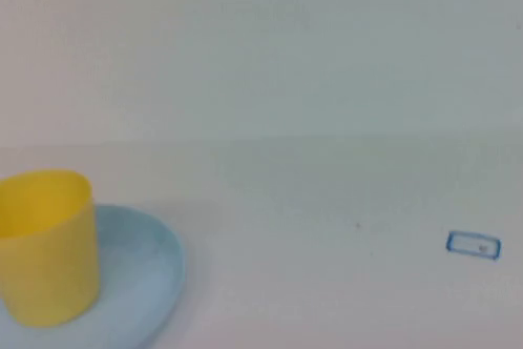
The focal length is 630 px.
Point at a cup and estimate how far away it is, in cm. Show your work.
Position in the image: (45, 247)
Edges: (49, 170), (49, 326)
Size in the image = 326 - 170 = 156 px
Actual size: about 9.5 cm
Depth = focal length * actual size / size in the image = 630 * 9.5 / 156 = 38.4 cm
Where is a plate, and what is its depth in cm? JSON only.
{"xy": [142, 276], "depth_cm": 42.4}
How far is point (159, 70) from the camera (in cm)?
58.9
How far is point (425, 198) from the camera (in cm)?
48.9
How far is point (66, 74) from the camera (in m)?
0.59
